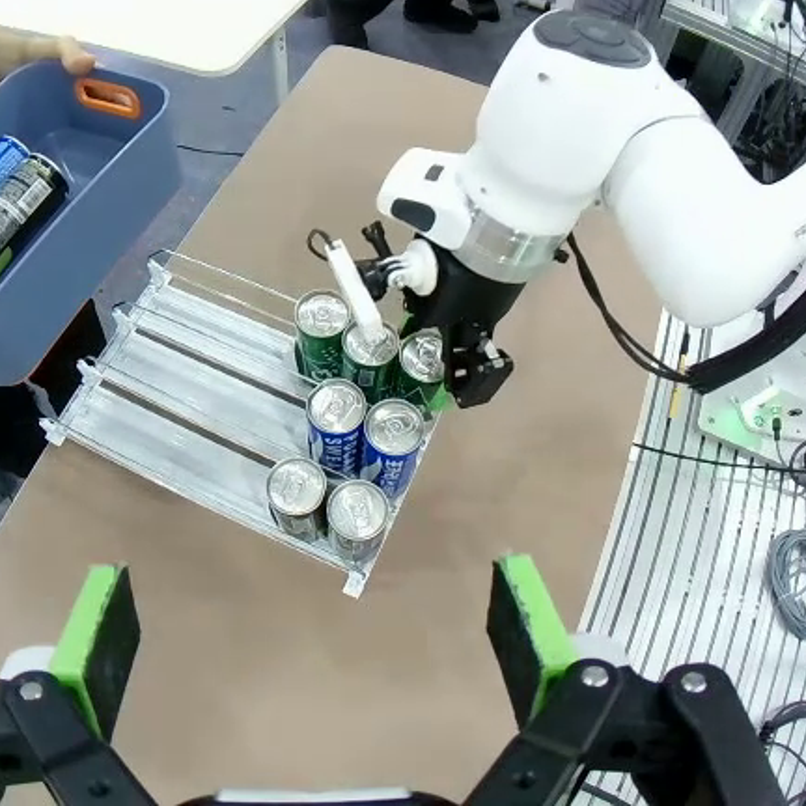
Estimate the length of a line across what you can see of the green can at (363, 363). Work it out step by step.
Physical size: about 4.9 cm
Endpoints: (342, 362), (396, 365)
Apparent size = sqrt((396 - 342)^2 + (365 - 362)^2) = 54 px
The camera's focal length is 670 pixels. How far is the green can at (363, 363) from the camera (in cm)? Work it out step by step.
Depth = focal length * physical size / apparent size = 670 * 4.9 / 54 = 60.8 cm
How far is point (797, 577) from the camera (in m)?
0.73
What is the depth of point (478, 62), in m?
2.33
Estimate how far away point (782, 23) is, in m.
1.27
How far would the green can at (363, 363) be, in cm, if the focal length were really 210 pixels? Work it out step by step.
Depth = focal length * physical size / apparent size = 210 * 4.9 / 54 = 19.1 cm
